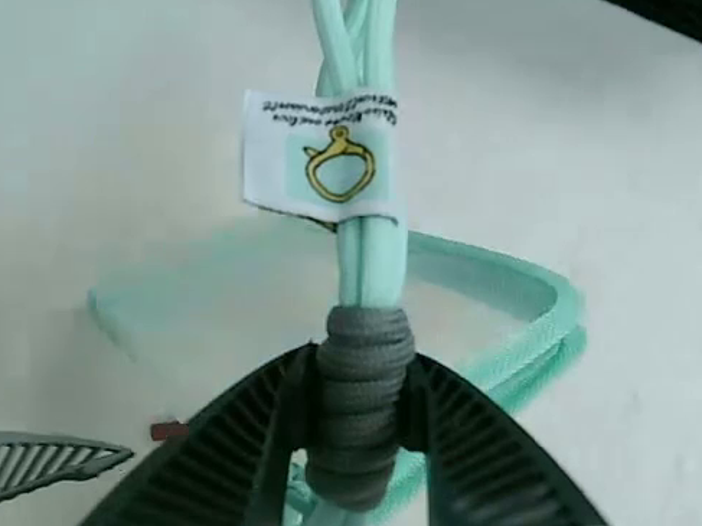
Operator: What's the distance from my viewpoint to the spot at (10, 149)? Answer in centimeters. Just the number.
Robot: 39.2
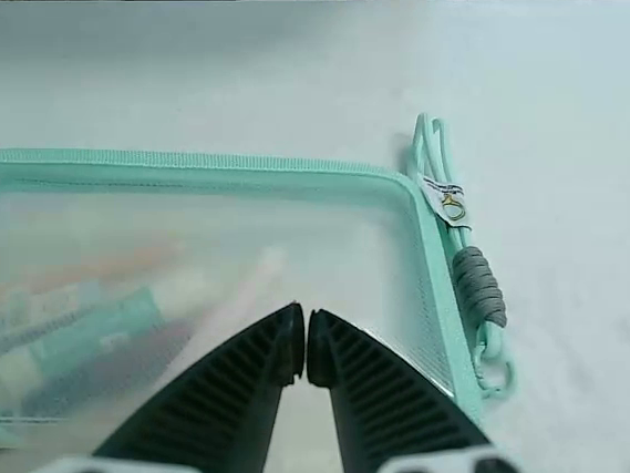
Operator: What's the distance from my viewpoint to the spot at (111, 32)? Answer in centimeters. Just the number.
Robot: 34.9
